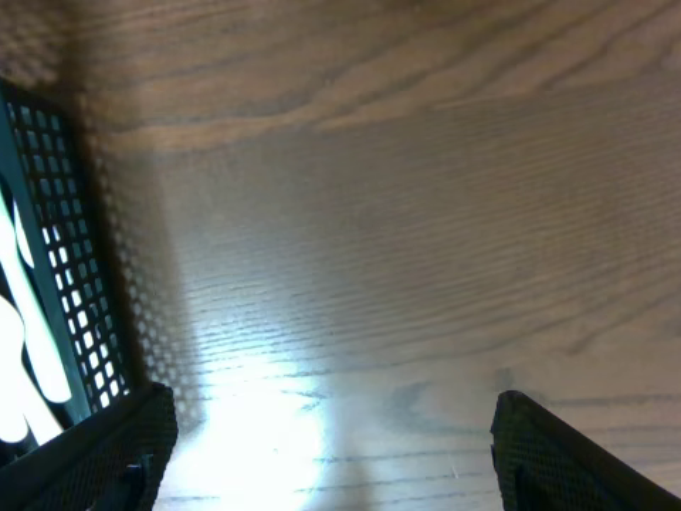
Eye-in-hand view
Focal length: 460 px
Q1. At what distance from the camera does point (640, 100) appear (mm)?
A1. 293

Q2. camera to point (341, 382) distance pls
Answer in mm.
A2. 321

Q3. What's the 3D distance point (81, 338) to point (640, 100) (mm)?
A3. 360

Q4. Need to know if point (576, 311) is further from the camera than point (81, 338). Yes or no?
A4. yes

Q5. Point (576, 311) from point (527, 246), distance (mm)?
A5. 59

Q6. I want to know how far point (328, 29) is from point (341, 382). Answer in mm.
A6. 230

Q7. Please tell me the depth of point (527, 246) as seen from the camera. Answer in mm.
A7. 308

